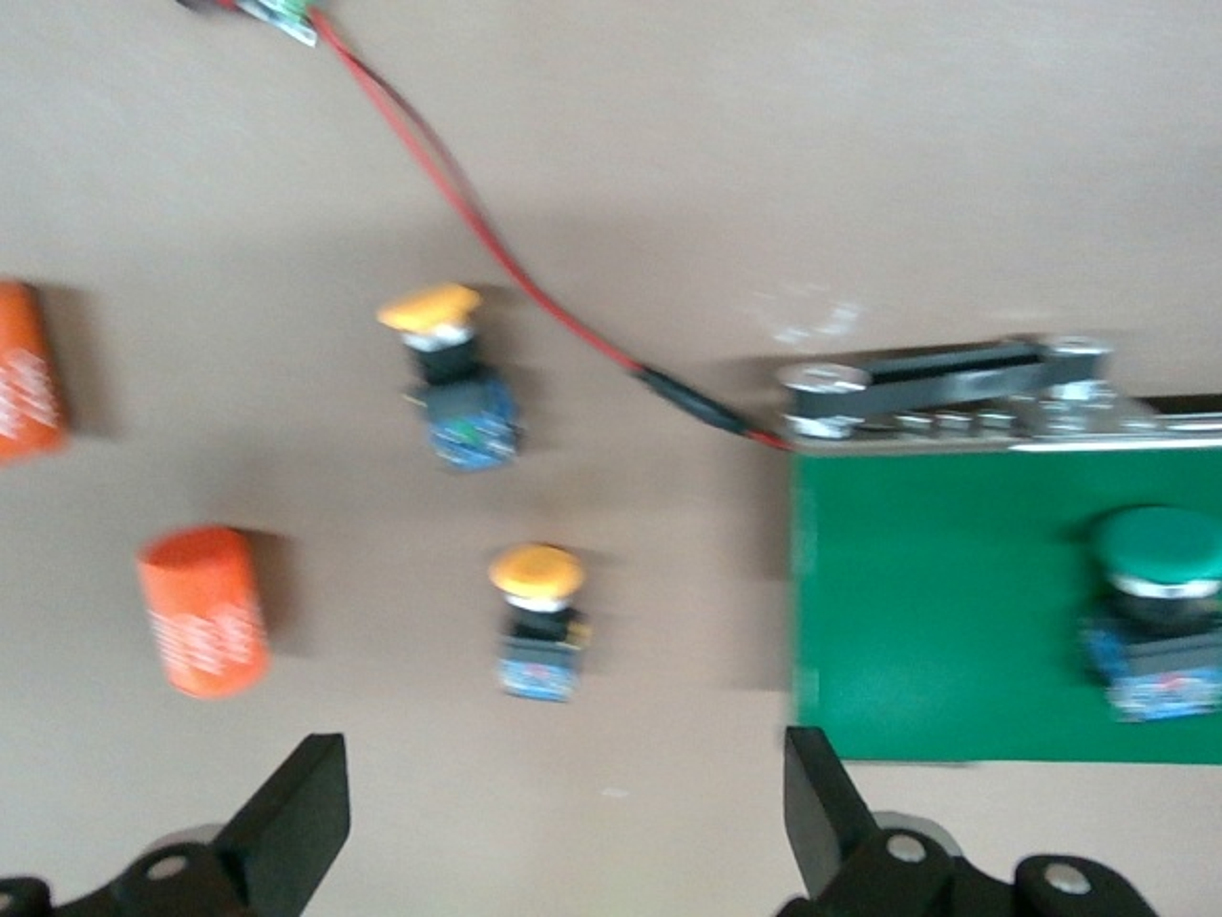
Operator: Estimate where the orange cylinder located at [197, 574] is relative to the camera in 3D, returning x, y, z in centimeters with axes x right, y down, z forward.
Robot: (-21.0, 5.4, 36.7)
